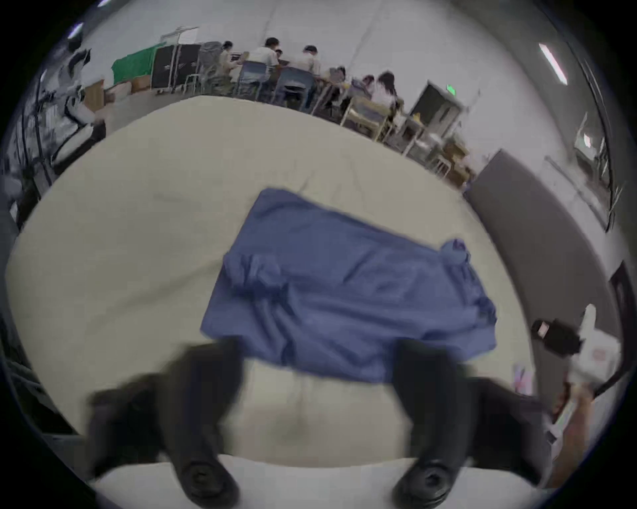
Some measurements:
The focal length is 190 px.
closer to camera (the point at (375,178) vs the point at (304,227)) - the point at (304,227)
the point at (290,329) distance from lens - 22 centimeters
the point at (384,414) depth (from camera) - 19 centimeters
